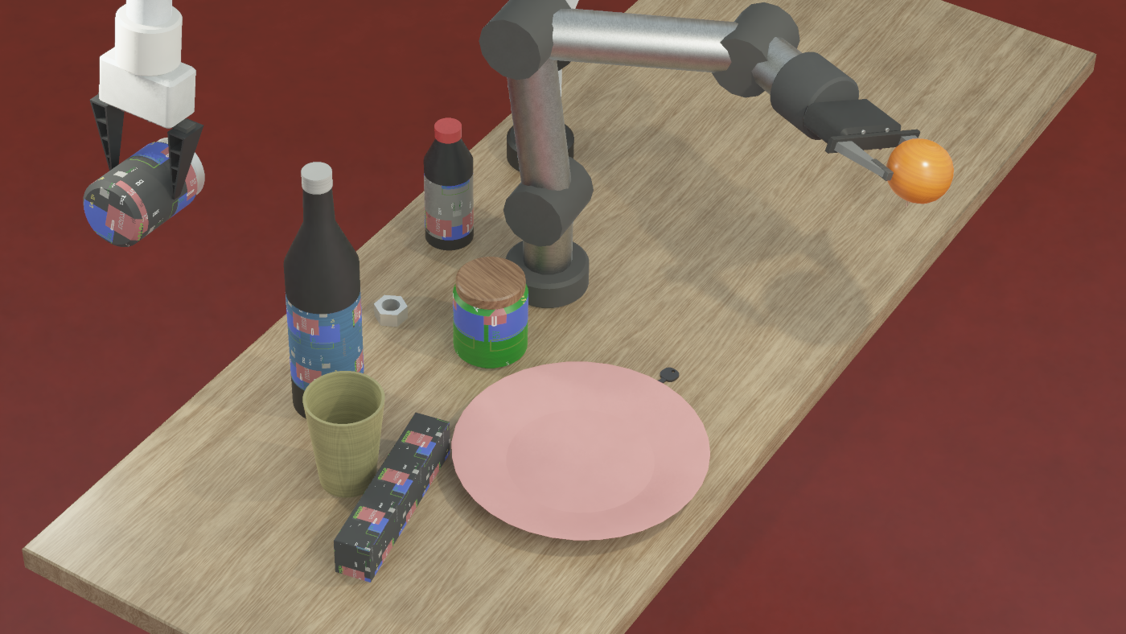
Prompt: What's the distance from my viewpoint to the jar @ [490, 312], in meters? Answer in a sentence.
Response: The distance between the camera and the jar @ [490, 312] comes out to 2.63 metres.

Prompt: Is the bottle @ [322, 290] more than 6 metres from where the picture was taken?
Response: no

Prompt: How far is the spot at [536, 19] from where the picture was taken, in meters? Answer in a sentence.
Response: The depth of the spot at [536, 19] is 2.56 metres.

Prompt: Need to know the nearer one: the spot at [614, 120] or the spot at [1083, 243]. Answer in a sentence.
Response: When the spot at [614, 120] and the spot at [1083, 243] are compared by distance to the camera, the closer is the spot at [614, 120].

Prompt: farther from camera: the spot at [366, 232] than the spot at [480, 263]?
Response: yes

